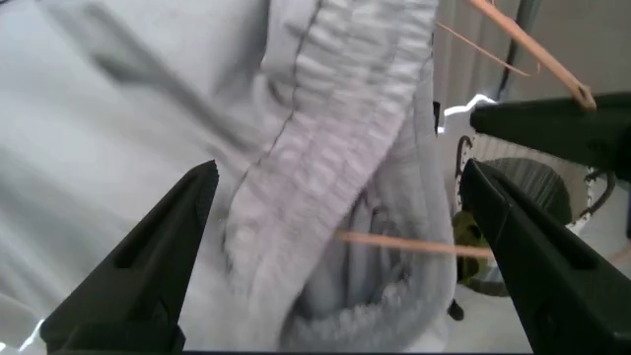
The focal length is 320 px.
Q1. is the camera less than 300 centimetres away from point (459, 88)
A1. yes

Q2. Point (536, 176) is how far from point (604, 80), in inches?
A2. 20.1 inches

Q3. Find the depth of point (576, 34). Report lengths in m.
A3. 1.235 metres

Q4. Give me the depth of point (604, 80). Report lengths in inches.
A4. 47.9 inches

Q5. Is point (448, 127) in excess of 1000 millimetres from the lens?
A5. yes

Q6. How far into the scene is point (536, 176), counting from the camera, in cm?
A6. 110.8 centimetres

